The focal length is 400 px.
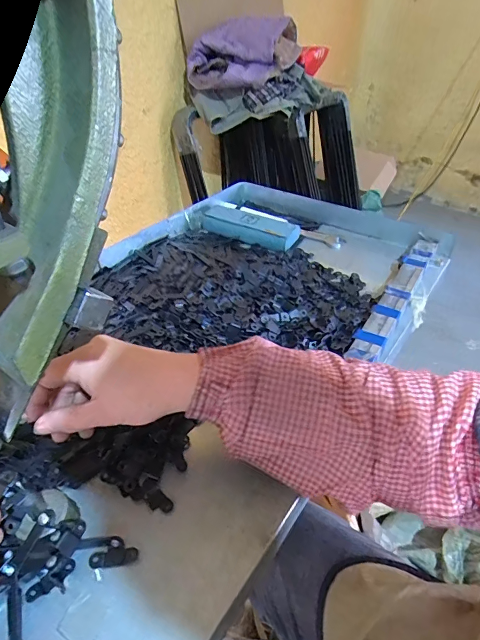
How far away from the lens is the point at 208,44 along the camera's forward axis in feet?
4.296

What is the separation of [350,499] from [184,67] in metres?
1.496

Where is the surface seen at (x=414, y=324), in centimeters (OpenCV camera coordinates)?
(22.4, 0.5, 51.5)

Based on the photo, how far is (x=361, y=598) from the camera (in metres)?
0.430

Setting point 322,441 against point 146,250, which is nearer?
point 322,441

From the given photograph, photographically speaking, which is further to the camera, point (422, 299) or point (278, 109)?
point (278, 109)

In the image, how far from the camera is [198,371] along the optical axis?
307 mm

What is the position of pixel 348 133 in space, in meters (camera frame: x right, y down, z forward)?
(0.429, -0.741, 1.593)

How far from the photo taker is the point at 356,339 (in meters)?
0.444

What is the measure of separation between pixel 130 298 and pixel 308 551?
1.249 ft

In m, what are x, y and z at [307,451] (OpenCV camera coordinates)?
(0.051, 0.099, 0.303)

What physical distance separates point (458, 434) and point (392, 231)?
44.7 cm

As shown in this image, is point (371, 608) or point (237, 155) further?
point (237, 155)

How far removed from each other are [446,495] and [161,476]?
22.4 cm

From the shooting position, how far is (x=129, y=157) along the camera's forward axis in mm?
1392

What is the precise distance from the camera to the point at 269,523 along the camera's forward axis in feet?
1.036

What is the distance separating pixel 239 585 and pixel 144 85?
1.447 m

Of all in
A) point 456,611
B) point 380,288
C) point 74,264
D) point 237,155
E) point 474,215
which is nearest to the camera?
point 74,264

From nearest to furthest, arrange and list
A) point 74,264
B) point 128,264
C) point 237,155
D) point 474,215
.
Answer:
point 74,264, point 128,264, point 237,155, point 474,215

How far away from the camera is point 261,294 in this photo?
524 millimetres

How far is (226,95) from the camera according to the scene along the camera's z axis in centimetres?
133.9

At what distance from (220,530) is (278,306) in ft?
0.872

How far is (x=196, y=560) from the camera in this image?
0.298 m
